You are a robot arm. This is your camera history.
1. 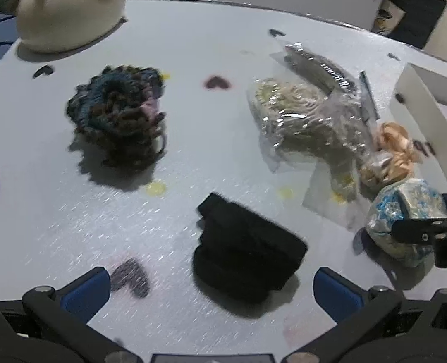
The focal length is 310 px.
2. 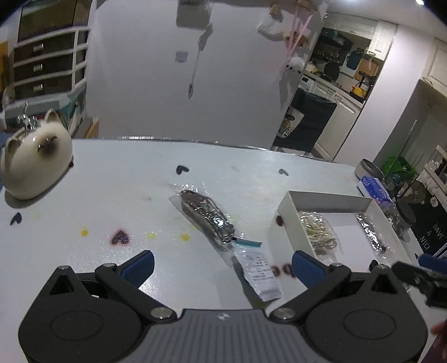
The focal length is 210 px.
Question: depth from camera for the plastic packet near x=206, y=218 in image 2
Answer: about 12.8 inches

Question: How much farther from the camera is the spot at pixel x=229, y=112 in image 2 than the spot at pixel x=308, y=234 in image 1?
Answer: 33.6 inches

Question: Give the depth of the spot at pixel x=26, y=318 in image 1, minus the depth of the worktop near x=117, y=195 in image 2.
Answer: -10.3 inches

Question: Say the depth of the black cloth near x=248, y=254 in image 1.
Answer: about 7.4 inches

